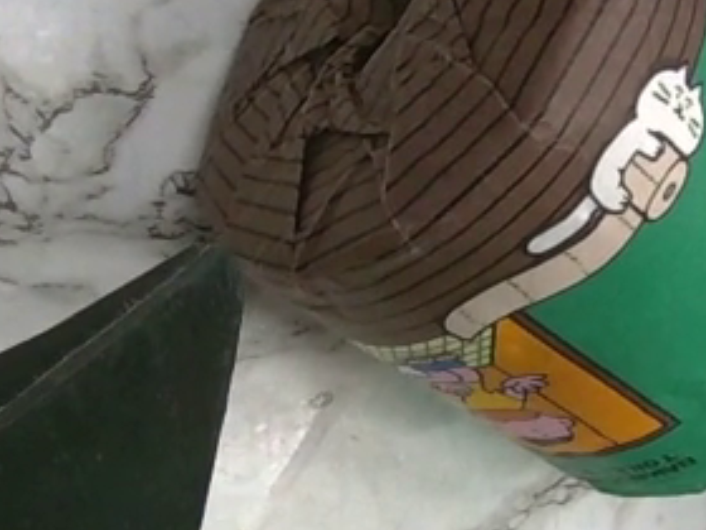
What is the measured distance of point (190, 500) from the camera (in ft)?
0.436

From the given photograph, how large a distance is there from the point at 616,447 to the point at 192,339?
0.353 feet

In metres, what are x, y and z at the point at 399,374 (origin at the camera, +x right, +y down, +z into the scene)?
(0.013, 0.028, 0.261)

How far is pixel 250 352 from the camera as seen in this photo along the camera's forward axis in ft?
0.775

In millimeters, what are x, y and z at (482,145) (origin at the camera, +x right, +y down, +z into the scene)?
(21, -19, 156)

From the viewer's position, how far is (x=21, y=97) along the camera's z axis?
0.205 metres

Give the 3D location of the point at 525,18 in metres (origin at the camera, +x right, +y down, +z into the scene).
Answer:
(0.028, -0.040, 0.156)

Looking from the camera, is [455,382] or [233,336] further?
[455,382]

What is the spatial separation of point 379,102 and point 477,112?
0.021m

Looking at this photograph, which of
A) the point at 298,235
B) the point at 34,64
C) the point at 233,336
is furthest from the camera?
the point at 34,64

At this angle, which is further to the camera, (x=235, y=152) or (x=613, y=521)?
(x=613, y=521)

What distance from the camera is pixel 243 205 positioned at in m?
0.198

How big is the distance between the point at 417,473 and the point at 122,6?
137 millimetres

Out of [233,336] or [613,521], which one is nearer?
[233,336]

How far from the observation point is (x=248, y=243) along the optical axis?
19.6 cm

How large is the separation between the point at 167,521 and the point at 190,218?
0.111 m

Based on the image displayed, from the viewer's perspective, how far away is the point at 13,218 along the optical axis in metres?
0.205

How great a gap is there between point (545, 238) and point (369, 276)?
1.28 inches

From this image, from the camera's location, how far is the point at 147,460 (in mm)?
116

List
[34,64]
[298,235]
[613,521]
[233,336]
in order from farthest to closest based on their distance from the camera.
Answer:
[613,521] → [34,64] → [298,235] → [233,336]

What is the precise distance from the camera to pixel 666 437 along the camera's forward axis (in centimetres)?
20.3

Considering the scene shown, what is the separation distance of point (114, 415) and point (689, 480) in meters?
0.151

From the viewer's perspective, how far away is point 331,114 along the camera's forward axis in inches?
7.08
